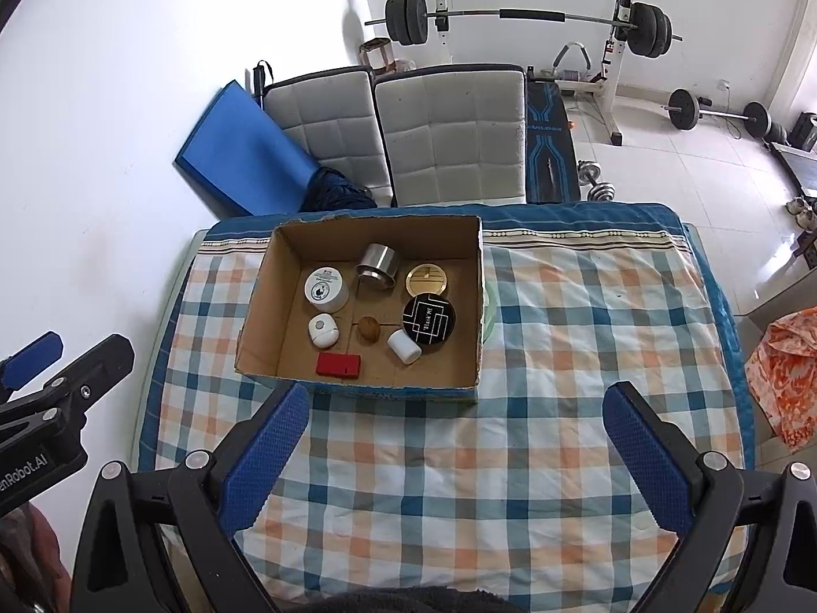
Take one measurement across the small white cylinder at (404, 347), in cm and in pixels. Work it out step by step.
True span ≈ 5.1 cm
Edge pixels: (391, 334), (416, 359)
Apparent span = √((416 - 391)² + (359 - 334)²) = 35 px
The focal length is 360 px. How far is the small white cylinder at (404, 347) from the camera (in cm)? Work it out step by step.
Depth = focal length · true span / apparent span = 360 · 5.1 / 35 = 52.5 cm
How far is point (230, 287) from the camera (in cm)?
60.7
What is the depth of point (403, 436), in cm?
46.1
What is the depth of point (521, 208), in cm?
64.3
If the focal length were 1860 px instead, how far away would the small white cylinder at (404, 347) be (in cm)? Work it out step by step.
Depth = focal length · true span / apparent span = 1860 · 5.1 / 35 = 271.0 cm
